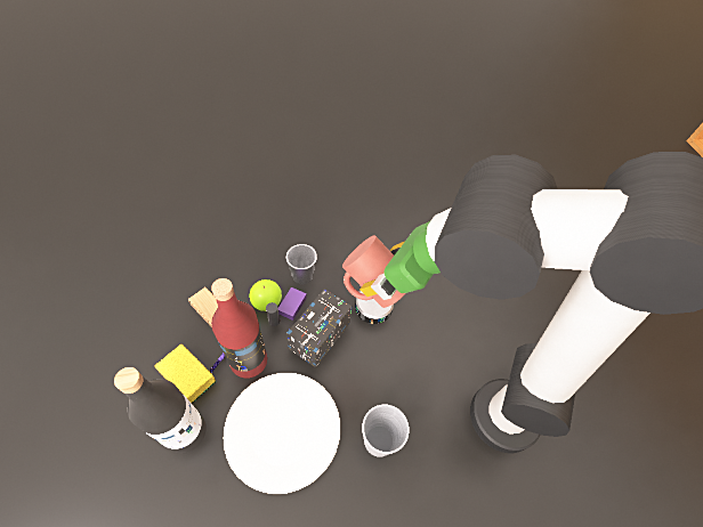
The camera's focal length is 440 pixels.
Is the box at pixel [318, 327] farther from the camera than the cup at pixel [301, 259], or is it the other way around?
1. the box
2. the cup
2. the cup
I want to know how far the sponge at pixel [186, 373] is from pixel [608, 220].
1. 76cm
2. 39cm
1. 76cm
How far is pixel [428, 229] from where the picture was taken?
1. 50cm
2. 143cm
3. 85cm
1. 50cm
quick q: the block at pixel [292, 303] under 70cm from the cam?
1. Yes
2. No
2. No
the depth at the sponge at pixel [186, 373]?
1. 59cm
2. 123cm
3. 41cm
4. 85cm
4. 85cm
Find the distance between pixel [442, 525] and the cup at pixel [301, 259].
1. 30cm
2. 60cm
2. 60cm
